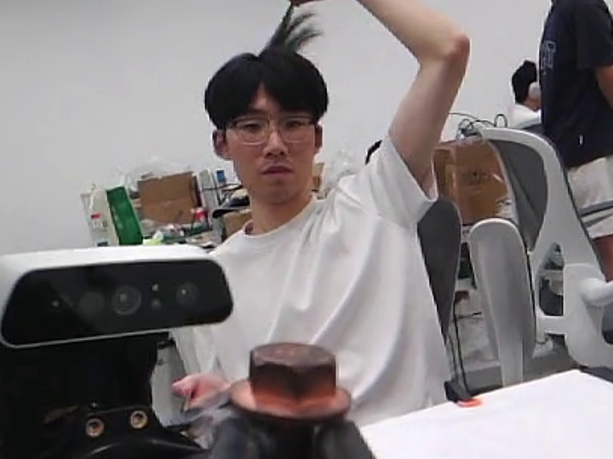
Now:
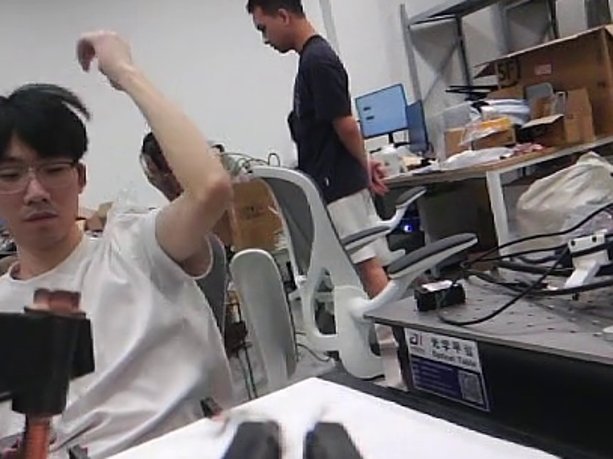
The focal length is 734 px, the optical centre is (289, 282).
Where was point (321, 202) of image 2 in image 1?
[560, 168]
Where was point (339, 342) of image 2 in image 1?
[566, 325]
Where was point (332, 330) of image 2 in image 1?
[558, 311]
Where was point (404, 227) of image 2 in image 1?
out of view
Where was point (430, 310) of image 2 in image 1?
out of view
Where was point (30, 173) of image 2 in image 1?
[272, 126]
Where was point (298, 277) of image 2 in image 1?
[528, 252]
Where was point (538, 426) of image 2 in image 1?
out of view
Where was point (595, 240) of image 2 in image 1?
out of view
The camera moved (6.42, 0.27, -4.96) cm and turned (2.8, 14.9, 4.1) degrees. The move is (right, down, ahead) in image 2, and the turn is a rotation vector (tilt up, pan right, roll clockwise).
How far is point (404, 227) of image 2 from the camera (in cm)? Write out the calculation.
Same point in image 1: out of view, so can't triangulate
Depth ≈ 357.2 cm
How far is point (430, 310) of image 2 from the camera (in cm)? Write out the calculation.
Same point in image 1: out of view, so can't triangulate
Depth ≈ 77.2 cm
